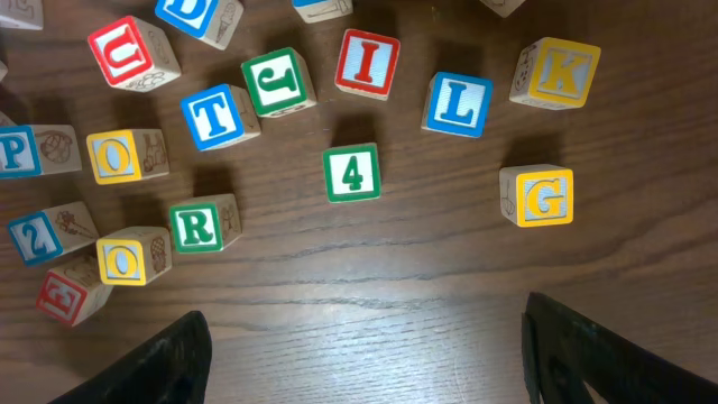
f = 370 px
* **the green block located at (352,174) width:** 29 millimetres.
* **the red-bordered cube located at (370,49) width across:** 30 millimetres.
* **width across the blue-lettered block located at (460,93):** 32 millimetres.
